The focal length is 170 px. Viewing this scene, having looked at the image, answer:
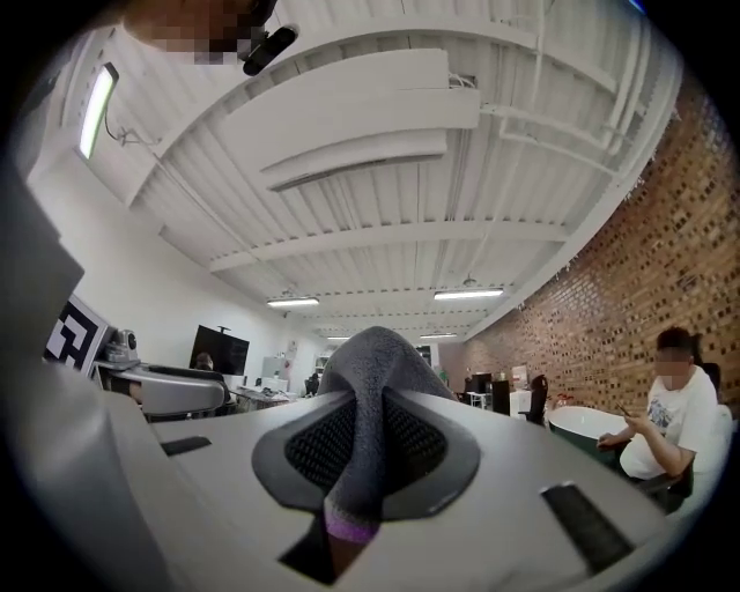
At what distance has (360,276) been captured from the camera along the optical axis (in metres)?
3.173

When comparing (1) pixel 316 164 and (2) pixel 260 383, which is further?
(2) pixel 260 383

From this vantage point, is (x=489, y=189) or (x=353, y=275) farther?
(x=353, y=275)

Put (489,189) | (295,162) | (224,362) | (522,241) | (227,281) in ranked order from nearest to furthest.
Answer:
(295,162) → (489,189) → (522,241) → (224,362) → (227,281)

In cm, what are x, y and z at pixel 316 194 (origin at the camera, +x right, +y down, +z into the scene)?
(-59.6, -110.4, 164.5)

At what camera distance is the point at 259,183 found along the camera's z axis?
1443 millimetres

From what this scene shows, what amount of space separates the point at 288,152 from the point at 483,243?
2238mm

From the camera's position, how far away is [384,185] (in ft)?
5.088

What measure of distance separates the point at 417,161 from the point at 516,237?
5.514 ft

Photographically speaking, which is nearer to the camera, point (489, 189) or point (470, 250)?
point (489, 189)

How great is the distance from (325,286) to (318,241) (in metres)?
1.468

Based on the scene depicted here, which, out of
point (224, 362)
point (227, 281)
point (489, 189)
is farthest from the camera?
point (227, 281)

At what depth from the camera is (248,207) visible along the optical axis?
1.711m

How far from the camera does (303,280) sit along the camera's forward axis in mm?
3326

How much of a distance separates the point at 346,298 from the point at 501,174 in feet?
11.598

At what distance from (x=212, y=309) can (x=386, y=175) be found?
12.084ft

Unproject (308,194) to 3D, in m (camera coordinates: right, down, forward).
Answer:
(-0.686, -1.111, 1.642)

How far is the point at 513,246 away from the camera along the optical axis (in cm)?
215.8

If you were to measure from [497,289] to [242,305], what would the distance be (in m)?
5.024

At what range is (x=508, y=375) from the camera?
3.049 meters

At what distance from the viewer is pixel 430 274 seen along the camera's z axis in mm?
3015

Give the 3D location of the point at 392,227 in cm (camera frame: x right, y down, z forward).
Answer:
(24.0, -86.0, 199.9)

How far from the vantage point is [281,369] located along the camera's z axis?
3.670 meters
